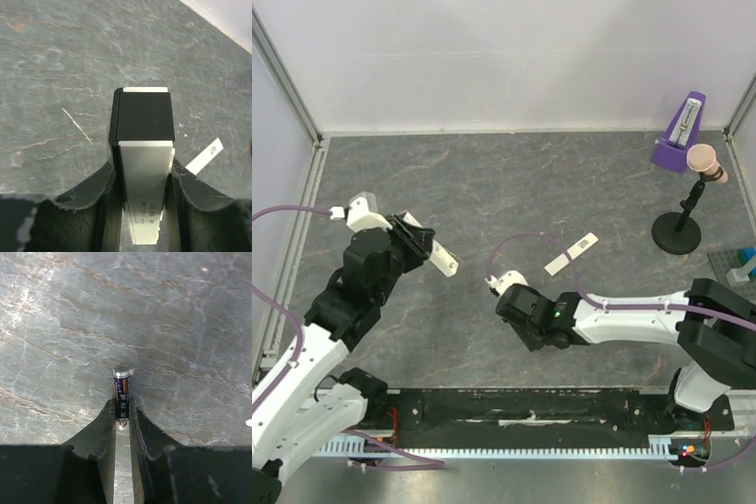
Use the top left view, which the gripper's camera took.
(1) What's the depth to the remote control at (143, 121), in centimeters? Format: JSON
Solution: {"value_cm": 8.2}
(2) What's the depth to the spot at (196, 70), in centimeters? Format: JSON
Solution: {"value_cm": 53.9}
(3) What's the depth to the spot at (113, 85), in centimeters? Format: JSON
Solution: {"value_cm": 40.5}
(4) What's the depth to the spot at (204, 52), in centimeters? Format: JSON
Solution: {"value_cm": 57.4}
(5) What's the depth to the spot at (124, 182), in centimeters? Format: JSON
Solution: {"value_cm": 10.1}
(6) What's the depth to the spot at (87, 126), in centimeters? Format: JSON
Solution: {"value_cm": 36.4}
